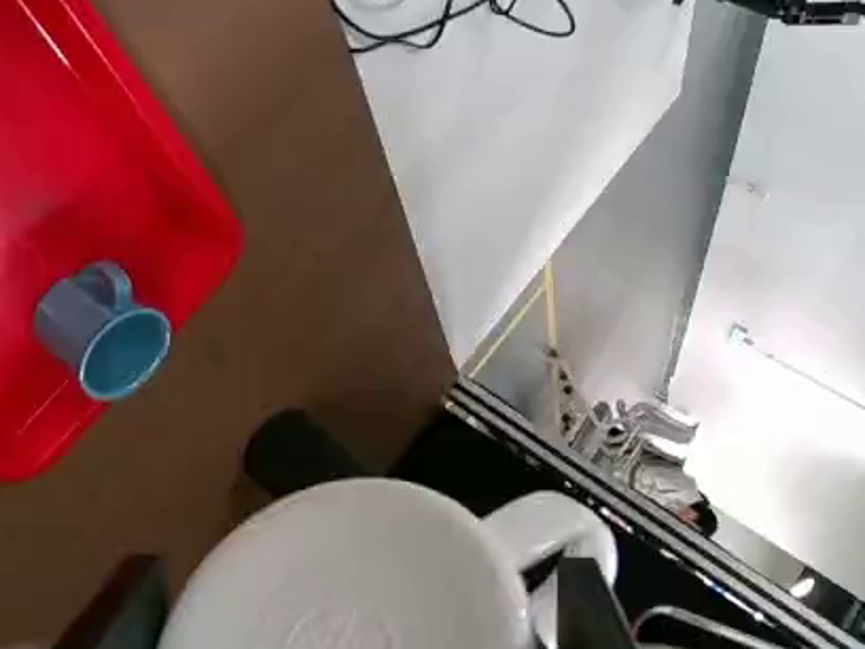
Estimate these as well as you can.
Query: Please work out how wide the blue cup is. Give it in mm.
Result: 62 millimetres
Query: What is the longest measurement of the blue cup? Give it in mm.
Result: 94 millimetres
